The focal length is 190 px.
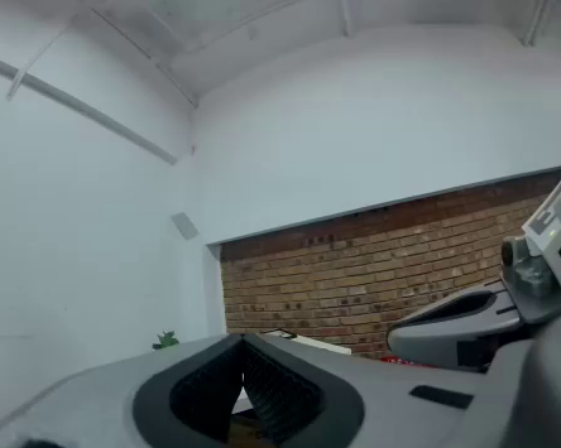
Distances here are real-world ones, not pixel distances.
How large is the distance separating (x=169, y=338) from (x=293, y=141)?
4.735 feet

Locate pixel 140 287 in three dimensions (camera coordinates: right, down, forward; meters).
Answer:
(-0.808, 0.367, 0.885)

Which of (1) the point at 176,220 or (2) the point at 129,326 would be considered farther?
(1) the point at 176,220

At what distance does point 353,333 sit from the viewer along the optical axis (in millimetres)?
1076

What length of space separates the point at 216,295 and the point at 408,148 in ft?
5.488

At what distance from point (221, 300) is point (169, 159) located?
4.076ft

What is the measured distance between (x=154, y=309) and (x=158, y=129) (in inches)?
53.66

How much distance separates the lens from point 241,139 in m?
1.496

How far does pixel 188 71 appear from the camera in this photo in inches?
61.89

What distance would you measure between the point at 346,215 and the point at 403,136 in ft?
2.101

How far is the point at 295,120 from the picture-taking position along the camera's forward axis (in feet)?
4.556

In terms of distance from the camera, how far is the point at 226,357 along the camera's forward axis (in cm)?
8.1

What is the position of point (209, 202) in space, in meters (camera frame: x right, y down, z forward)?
(-0.560, -0.179, 1.437)

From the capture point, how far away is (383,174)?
1.125 m

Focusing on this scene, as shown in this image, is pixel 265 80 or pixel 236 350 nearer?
pixel 236 350

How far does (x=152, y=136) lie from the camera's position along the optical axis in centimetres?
116.7

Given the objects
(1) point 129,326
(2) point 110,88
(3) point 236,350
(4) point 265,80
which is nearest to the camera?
(3) point 236,350

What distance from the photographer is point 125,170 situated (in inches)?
37.78

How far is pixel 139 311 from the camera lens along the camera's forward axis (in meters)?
0.826

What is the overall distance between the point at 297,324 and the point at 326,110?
1.525m

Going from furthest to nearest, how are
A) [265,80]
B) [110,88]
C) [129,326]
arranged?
1. [265,80]
2. [110,88]
3. [129,326]

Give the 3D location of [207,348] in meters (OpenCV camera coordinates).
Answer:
(-0.035, 0.064, 0.079)

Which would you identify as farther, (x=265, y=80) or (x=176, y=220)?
(x=265, y=80)
